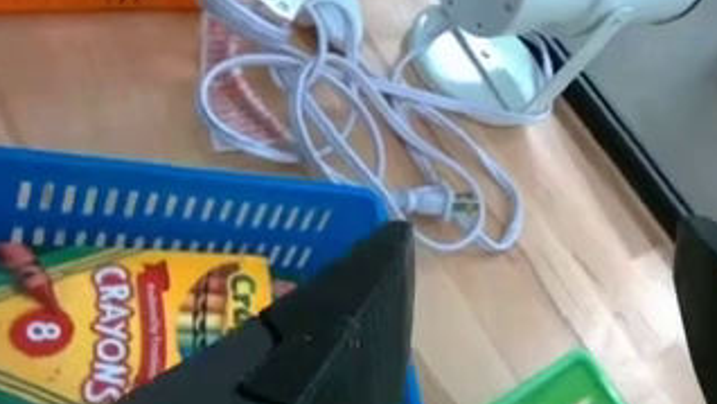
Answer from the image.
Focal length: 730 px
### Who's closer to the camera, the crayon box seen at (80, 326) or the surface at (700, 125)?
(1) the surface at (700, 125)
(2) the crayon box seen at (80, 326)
2

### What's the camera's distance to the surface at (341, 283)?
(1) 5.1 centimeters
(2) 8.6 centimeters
2

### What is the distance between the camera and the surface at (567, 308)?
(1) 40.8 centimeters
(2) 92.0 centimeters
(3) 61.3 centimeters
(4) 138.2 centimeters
1

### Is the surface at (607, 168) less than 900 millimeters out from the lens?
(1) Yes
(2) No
1

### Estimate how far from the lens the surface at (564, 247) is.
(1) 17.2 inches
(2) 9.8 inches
1

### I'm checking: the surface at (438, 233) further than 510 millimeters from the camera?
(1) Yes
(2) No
2

